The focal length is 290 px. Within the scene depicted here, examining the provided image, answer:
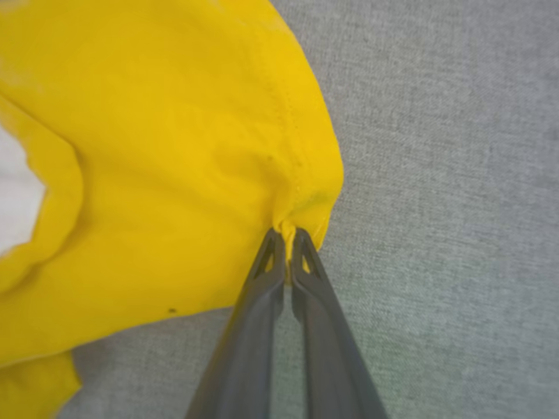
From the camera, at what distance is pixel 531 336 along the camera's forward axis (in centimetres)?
9.8

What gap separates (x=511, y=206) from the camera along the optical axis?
10.1 centimetres

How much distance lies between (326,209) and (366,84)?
0.049m

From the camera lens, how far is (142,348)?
0.103 metres

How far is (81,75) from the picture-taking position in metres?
0.108

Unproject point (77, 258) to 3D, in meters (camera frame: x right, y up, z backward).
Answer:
(-0.077, -0.018, -0.108)

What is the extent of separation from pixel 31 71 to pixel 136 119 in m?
0.048

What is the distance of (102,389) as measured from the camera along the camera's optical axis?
0.103 m

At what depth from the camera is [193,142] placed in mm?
106

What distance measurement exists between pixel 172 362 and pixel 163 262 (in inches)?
1.40

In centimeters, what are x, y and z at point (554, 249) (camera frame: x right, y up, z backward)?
(9.7, -1.4, -10.0)

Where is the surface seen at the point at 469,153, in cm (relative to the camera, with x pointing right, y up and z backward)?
(6.8, 2.0, -10.3)

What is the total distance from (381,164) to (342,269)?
0.040 meters

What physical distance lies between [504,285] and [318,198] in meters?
0.071

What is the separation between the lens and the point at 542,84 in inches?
4.15

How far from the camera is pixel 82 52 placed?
4.26 inches

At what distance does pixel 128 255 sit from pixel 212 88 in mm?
69

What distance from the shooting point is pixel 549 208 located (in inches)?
3.97
